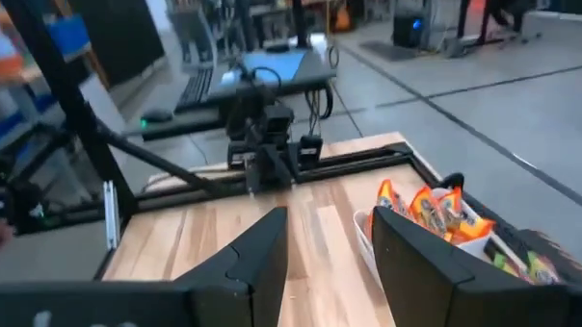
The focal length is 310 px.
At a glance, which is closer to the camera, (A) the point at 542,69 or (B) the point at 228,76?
(B) the point at 228,76

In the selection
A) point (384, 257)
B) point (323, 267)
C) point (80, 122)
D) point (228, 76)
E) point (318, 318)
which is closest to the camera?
point (384, 257)

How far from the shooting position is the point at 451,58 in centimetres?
439.4

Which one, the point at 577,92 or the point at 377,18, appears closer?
the point at 577,92

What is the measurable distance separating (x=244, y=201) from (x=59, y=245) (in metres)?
0.46

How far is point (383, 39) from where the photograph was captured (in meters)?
5.47

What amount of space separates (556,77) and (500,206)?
2.61 m

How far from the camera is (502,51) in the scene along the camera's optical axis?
14.273 ft

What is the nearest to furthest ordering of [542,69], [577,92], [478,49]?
[577,92] < [542,69] < [478,49]

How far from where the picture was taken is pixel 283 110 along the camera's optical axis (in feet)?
2.01

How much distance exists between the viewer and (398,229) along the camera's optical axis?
82 millimetres

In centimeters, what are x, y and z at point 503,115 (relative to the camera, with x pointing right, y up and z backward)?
(193.3, 43.4, -274.4)

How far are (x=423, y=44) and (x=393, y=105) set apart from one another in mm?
2211

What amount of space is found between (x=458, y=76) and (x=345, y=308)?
3.98 metres

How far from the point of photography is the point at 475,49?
15.009ft

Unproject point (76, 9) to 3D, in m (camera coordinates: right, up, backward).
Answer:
(-2.318, 1.673, -3.432)

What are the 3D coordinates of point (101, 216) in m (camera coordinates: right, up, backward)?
(-0.476, -0.135, -0.789)

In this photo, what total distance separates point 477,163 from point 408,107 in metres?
1.18

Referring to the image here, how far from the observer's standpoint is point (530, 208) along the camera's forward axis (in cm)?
172.5

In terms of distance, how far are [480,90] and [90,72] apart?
154.79 inches

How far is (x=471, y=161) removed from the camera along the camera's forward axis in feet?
7.26

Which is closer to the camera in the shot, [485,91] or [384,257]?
[384,257]

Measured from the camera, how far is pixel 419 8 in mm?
4743
